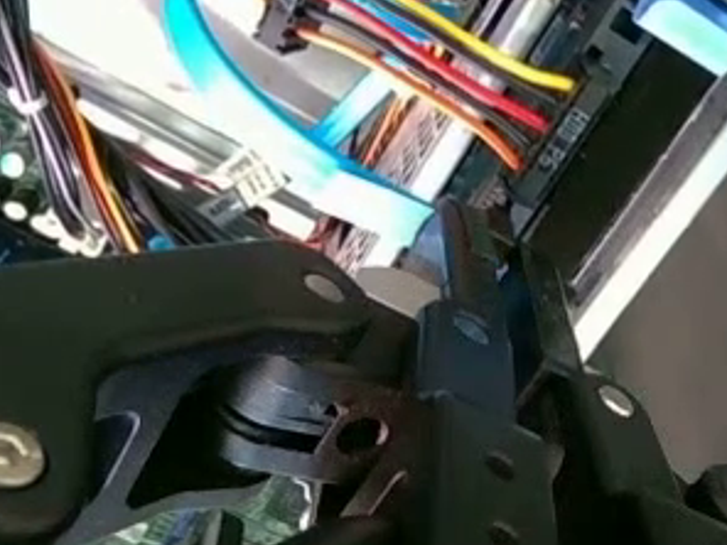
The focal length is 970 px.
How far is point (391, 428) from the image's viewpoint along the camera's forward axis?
0.105m

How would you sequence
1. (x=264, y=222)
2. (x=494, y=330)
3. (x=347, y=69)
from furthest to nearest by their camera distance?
1. (x=347, y=69)
2. (x=264, y=222)
3. (x=494, y=330)

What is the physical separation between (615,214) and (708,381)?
0.316 ft

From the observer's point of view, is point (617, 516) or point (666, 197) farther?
point (666, 197)

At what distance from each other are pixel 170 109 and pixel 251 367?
22.9 cm

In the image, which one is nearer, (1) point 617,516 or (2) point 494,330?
(1) point 617,516

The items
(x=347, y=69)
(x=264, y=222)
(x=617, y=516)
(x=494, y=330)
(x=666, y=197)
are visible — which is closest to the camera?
(x=617, y=516)

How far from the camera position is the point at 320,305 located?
10.9cm

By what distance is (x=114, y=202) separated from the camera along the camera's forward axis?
10.29 inches

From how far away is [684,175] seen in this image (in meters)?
0.165

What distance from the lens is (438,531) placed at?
7.9 centimetres

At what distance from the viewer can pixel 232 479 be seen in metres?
0.111

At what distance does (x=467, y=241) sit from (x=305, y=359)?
44 millimetres

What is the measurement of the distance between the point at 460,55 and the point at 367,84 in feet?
0.318

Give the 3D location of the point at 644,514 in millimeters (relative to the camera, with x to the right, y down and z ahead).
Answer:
(28, 24, 95)

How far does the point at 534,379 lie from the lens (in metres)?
0.124

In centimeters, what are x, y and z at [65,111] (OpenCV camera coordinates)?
(-7.4, -4.0, 25.0)

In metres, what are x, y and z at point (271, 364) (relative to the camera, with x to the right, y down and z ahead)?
(-0.010, 0.010, 0.105)

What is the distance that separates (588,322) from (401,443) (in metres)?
0.085

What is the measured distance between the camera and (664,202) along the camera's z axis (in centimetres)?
16.7

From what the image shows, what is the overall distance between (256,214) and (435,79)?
133 millimetres

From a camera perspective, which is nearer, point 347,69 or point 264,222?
point 264,222

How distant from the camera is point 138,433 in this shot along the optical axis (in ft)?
0.311
